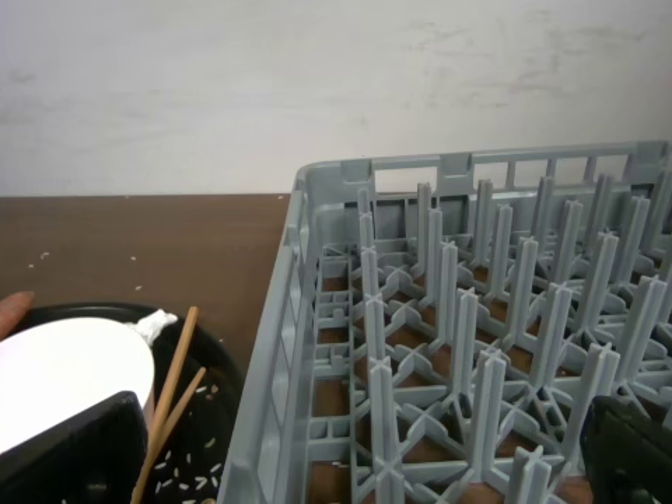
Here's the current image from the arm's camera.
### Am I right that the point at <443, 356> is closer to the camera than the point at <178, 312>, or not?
yes

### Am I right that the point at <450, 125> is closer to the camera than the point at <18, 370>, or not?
no

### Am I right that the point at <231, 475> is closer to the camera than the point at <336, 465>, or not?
yes

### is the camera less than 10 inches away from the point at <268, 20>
no

